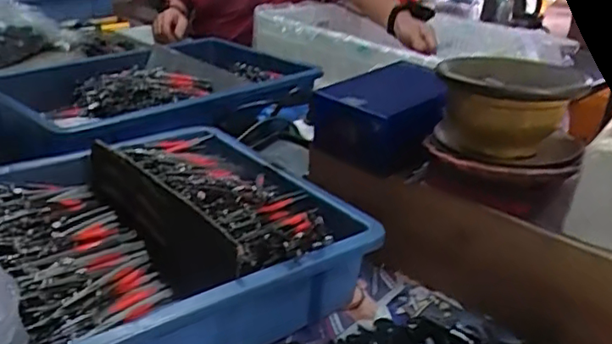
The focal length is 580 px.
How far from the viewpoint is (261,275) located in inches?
16.01

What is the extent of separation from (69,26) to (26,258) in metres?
1.208

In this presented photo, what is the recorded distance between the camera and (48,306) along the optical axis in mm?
401

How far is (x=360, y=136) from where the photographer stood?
22.07 inches

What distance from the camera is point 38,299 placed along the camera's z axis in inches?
15.95

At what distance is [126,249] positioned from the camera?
47.4cm

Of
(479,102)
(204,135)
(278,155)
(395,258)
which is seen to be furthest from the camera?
(278,155)

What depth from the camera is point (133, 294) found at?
431 millimetres

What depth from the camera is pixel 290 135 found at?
810mm

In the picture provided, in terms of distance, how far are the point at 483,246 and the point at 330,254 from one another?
0.151 meters

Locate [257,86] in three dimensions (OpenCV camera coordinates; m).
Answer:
(-0.070, -0.123, 0.827)

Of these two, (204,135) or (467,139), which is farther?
(204,135)

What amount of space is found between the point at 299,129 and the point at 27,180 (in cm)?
37.1

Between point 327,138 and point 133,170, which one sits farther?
point 327,138

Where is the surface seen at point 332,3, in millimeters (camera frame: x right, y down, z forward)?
(62, -391, 1342)

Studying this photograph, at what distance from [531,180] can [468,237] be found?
85 mm

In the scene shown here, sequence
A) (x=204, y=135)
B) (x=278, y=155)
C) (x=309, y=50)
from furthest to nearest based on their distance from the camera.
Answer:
1. (x=309, y=50)
2. (x=278, y=155)
3. (x=204, y=135)

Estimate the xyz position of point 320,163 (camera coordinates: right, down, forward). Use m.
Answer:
(0.015, -0.008, 0.598)

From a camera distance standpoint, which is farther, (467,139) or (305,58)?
(305,58)

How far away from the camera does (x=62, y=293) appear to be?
410mm

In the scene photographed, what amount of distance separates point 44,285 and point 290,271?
176 millimetres

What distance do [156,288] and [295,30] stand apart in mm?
771

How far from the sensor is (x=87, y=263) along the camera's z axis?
443 millimetres
